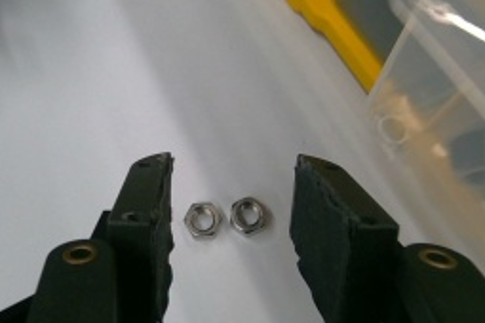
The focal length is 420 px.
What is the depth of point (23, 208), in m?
0.277
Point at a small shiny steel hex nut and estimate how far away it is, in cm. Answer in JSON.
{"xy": [202, 208], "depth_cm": 25.9}
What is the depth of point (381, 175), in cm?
26.3
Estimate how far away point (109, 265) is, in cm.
6.5
